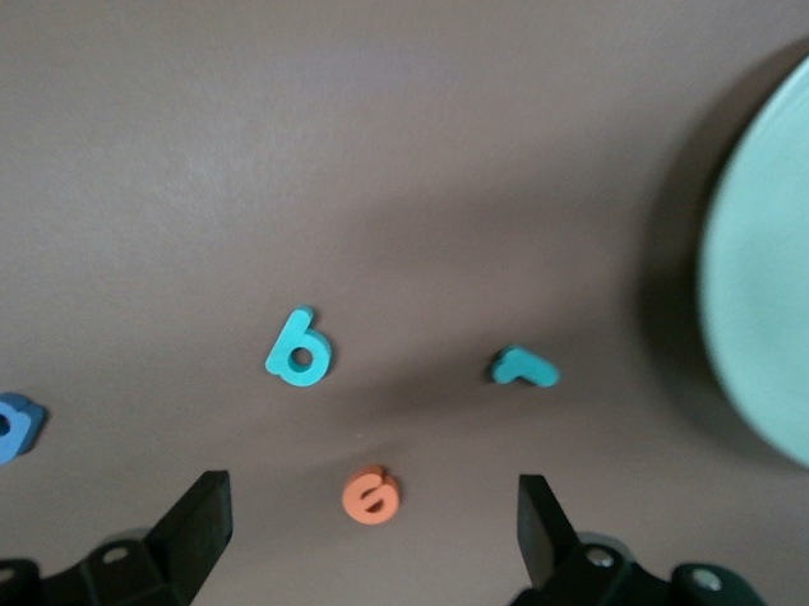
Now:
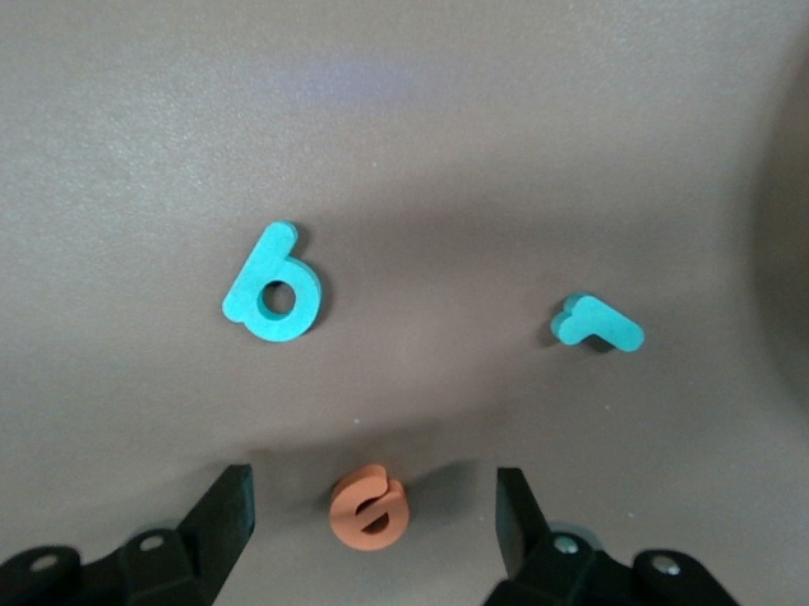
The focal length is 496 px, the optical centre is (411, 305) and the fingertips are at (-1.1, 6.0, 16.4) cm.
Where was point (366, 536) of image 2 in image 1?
[369, 514]
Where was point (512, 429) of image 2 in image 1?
[468, 440]
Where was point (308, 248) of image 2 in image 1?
[320, 322]
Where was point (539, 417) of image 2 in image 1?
[486, 432]
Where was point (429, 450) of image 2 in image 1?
[410, 455]
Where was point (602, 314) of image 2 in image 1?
[527, 361]
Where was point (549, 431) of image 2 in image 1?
[494, 442]
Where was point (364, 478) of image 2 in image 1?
[366, 475]
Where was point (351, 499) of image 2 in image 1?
[357, 488]
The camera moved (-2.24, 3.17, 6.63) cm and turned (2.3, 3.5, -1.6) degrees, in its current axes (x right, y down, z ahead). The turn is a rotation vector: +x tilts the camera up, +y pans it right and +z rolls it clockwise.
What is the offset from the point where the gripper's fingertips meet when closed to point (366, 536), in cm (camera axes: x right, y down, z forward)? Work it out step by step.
Same point in image 1: (369, 514)
Lens distortion: small
With the camera's turn undone = (369, 514) rotated by (-2.3, -3.5, 1.6) degrees = (331, 538)
Parallax in x = 331 - 366 = -35 px
Pixels from centre = 331 - 411 = -80 px
Depth = (focal length · move right - pixels from centre · move ahead) / parallax = (496 · (-2.24) - (-80) · 6.63) / (-35) = (-1111.04 - (-530.4)) / (-35) = -580.64 / (-35) = 16.6 cm
Right of the camera = (x - centre x) · depth / focal length = (366 - 411) · 16.6 / 496 = -1.5 cm
Down from the camera = (y - centre y) · depth / focal length = (536 - 305) · 16.6 / 496 = 7.7 cm
From the fingertips = (right, down, depth) - fingertips = (-1.5, 7.7, 16.6) - (-1.1, 6.0, 16.4) = (-0.4, 1.7, 0.2) cm
Between the fingers? no
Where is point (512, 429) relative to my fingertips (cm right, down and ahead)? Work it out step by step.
Same point in image 1: (468, 440)
Lens distortion: small
With the camera's turn undone = (468, 440) rotated by (-2.3, -3.5, 1.6) degrees = (434, 462)
Parallax in x = 434 - 512 = -78 px
Pixels from centre = 434 - 411 = 23 px
Depth = (focal length · move right - pixels from centre · move ahead) / parallax = (496 · (-2.24) - 23 · 6.63) / (-78) = (-1111.04 - 152.49) / (-78) = -1263.53 / (-78) = 16.2 cm
Right of the camera = (x - centre x) · depth / focal length = (512 - 411) · 16.2 / 496 = 3.3 cm
Down from the camera = (y - centre y) · depth / focal length = (429 - 305) · 16.2 / 496 = 4.0 cm
From the fingertips = (right, down, depth) - fingertips = (3.3, 4.0, 16.2) - (-1.1, 6.0, 16.4) = (4.4, -2.0, -0.2) cm
Between the fingers? no
